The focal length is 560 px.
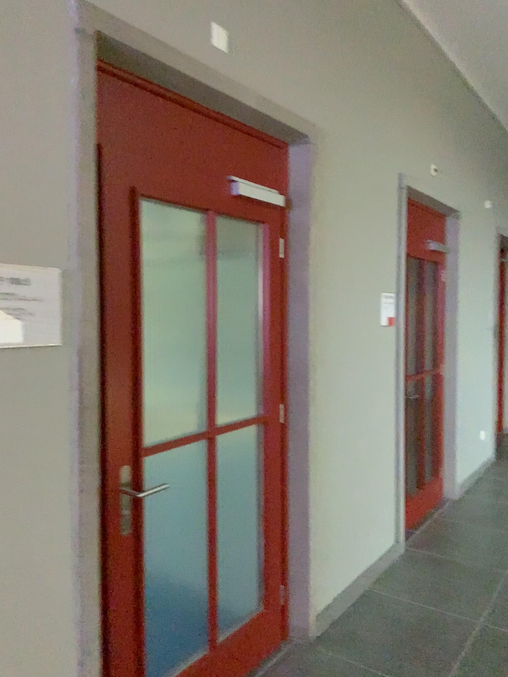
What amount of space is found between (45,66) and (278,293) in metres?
1.46

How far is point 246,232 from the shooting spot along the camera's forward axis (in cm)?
275

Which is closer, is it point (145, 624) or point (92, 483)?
point (92, 483)

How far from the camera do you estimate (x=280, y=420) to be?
2.69 metres

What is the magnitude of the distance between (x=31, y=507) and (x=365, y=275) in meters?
2.30

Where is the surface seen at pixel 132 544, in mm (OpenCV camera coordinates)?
(-401, 711, 1869)

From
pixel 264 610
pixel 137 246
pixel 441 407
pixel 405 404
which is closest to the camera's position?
pixel 137 246

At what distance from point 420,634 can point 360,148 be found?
255cm

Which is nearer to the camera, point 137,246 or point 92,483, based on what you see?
point 92,483

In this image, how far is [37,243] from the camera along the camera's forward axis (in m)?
1.49

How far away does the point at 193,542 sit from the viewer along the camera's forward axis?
2176mm

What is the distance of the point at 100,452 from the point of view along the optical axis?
1699 millimetres

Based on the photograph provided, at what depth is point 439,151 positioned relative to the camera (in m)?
4.30

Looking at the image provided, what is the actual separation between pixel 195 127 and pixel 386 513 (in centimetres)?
265

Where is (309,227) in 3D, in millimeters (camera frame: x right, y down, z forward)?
(270, -495, 2682)

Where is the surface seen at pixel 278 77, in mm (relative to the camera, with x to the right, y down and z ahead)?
(107, -1097, 2422)

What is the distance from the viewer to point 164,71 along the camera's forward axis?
187 centimetres

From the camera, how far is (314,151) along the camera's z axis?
8.86ft

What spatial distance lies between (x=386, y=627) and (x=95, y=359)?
7.04 ft

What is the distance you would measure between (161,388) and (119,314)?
0.39 meters

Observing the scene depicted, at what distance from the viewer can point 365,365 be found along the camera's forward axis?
329 centimetres

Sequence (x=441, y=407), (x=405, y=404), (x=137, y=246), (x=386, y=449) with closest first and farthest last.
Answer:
1. (x=137, y=246)
2. (x=386, y=449)
3. (x=405, y=404)
4. (x=441, y=407)

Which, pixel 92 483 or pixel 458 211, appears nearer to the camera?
pixel 92 483
